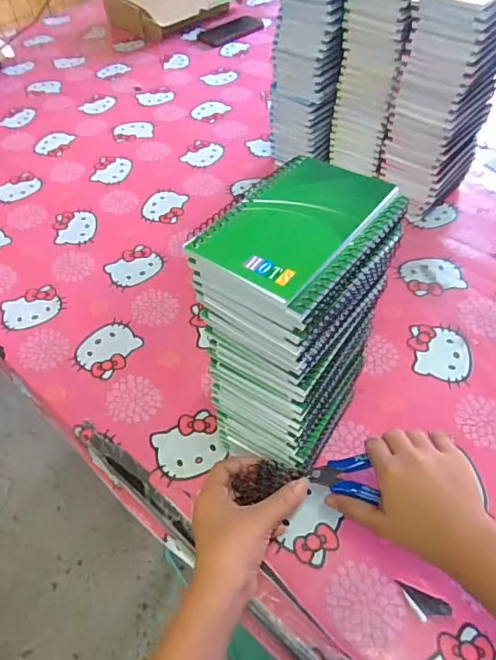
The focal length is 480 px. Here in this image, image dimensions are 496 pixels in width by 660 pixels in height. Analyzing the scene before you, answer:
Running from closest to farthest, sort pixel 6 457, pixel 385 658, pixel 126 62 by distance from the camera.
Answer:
1. pixel 385 658
2. pixel 126 62
3. pixel 6 457

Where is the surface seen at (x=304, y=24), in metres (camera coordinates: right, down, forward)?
(0.079, -0.429, 0.674)

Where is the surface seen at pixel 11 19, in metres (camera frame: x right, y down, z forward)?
(-0.674, -0.884, 1.366)

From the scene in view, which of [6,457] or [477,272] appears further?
[6,457]

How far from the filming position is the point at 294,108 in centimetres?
76.5

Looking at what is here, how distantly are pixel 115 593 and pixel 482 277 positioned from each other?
115.1cm

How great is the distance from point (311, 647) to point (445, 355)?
1.146ft

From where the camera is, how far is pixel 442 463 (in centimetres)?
38.2

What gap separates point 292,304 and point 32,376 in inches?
17.29

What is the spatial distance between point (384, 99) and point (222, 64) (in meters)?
0.57

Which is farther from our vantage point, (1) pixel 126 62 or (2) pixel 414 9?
(1) pixel 126 62

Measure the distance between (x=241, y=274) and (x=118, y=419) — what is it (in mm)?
330

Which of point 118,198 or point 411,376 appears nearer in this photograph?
point 411,376

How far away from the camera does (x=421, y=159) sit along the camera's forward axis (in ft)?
2.22

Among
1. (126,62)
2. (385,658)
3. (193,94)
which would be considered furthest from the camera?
(126,62)

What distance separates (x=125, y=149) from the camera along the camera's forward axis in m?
0.91

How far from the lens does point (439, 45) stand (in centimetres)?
57.6

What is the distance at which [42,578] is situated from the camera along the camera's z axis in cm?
125.2

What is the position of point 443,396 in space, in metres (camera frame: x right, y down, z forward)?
(0.223, 0.077, 0.549)

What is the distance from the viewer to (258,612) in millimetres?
422

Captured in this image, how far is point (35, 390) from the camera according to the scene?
58.7cm

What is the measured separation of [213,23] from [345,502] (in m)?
1.25

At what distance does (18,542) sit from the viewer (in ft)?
4.32
